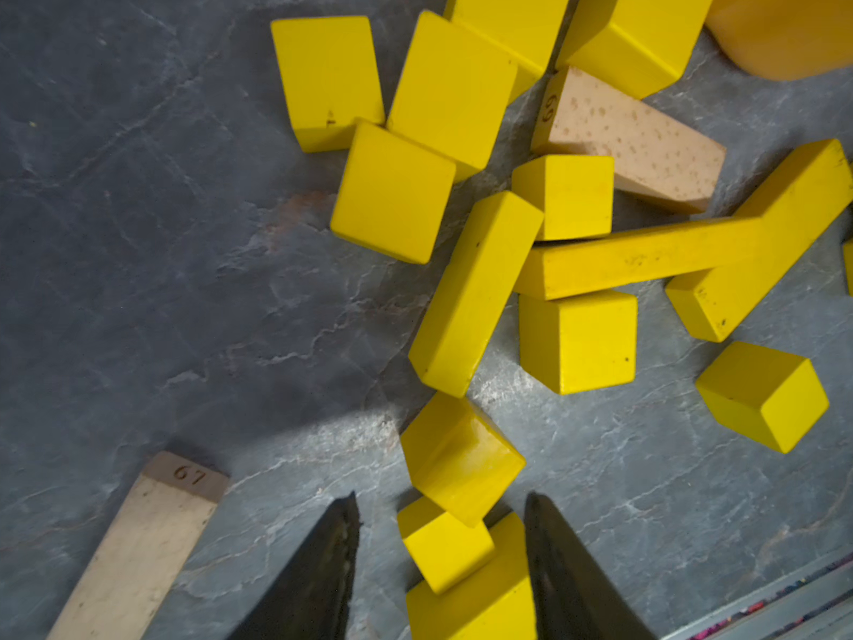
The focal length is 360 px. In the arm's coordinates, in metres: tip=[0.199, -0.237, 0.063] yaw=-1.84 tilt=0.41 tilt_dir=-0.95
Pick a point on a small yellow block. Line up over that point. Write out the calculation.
Small yellow block: at (466, 462)
Going straight down, the gripper lands at: (413, 467)
Error right in the picture ~ 0.016 m
Error up in the picture ~ 0.001 m
Picture right, in the arm's axes = (cos(yaw), sin(yaw)) = (cos(-1.84), sin(-1.84)) = (-0.266, -0.964)
Picture up, in the arm's axes = (-sin(yaw), cos(yaw)) = (0.964, -0.266)
Move = error right * picture right + error up * picture up = 0.016 * (-0.266, -0.964) + 0.001 * (0.964, -0.266) = (-0.003, -0.016) m
New position = tip + move = (0.199, -0.237) + (-0.003, -0.016) = (0.196, -0.253) m
Distance to move = sqrt((-0.003)**2 + (-0.016)**2) = 0.016 m
Lined up before the move (within 0.02 m)? 0.016 < 0.02, so yes
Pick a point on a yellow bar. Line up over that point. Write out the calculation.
Yellow bar: at (665, 251)
Going straight down, the gripper lands at: (413, 467)
Error right in the picture ~ 0.086 m
Error up in the picture ~ 0.065 m
Picture right, in the arm's axes = (cos(yaw), sin(yaw)) = (cos(-1.84), sin(-1.84)) = (-0.266, -0.964)
Picture up, in the arm's axes = (-sin(yaw), cos(yaw)) = (0.964, -0.266)
Move = error right * picture right + error up * picture up = 0.086 * (-0.266, -0.964) + 0.065 * (0.964, -0.266) = (0.040, -0.100) m
New position = tip + move = (0.199, -0.237) + (0.040, -0.100) = (0.239, -0.337) m
Distance to move = sqrt(0.040**2 + (-0.100)**2) = 0.108 m
Lined up before the move (within 0.02 m)? 0.108 >= 0.02, so no
